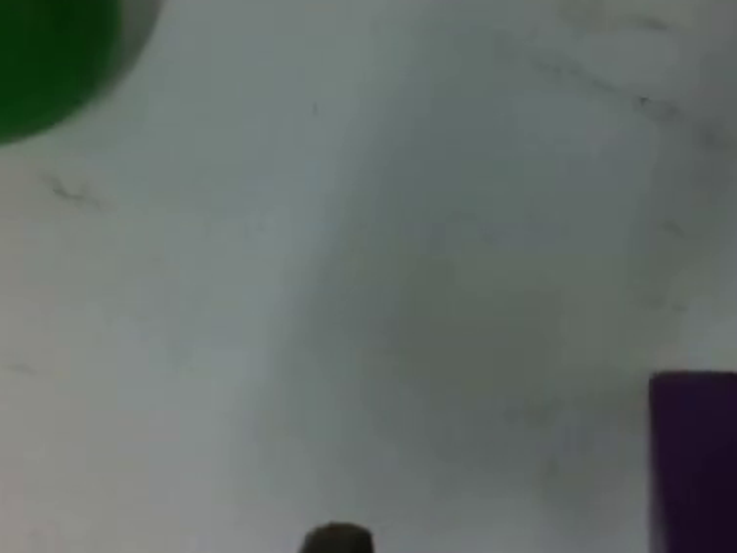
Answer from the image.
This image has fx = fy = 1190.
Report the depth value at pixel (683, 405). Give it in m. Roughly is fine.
0.18
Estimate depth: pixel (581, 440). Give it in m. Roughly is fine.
0.18
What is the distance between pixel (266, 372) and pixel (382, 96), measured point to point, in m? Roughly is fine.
0.05
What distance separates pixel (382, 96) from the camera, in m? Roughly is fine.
0.19
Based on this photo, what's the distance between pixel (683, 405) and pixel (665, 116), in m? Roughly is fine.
0.05
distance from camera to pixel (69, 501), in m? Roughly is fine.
0.19
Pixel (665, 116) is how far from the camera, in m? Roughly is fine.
0.19
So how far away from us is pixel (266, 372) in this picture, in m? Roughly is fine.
0.19
